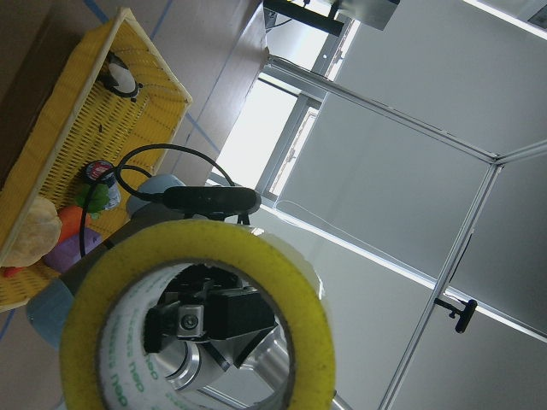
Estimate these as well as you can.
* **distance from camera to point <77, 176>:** 24.2 inches
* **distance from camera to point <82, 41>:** 18.9 inches
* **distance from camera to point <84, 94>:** 17.8 inches
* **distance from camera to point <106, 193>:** 24.9 inches
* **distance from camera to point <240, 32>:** 42.0 inches
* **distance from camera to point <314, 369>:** 5.6 inches
